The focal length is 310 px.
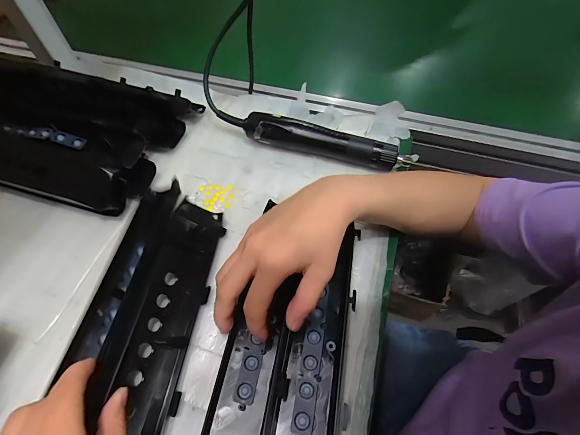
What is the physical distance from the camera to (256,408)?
257mm

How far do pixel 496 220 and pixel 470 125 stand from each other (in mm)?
196

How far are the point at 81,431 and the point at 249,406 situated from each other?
0.121 meters

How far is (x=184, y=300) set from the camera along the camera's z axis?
30.2cm

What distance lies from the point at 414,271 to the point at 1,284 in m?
0.992

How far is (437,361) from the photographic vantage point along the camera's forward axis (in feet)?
1.429

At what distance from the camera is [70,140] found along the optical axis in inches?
14.82

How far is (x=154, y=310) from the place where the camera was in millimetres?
287

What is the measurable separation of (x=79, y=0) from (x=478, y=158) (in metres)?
1.417

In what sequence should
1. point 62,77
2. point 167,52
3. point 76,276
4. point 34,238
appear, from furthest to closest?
point 167,52, point 62,77, point 34,238, point 76,276

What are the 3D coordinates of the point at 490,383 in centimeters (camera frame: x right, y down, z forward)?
(18.5, 15.3, 28.7)

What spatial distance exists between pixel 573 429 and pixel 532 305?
1009 millimetres

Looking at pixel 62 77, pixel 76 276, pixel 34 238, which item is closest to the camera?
pixel 76 276

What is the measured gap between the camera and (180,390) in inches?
10.57

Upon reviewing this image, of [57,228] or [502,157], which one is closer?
[57,228]

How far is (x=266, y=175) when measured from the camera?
1.301 ft

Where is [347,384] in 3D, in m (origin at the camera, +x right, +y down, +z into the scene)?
(0.051, 0.147, 0.274)

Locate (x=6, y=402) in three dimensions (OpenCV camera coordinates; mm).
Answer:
(-240, 157, 263)

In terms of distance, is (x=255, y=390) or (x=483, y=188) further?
(x=483, y=188)

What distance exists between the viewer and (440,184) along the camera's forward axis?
1.100 ft

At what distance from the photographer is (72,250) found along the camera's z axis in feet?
1.125

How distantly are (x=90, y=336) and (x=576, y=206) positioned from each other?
1.418 feet

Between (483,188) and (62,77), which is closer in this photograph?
(483,188)
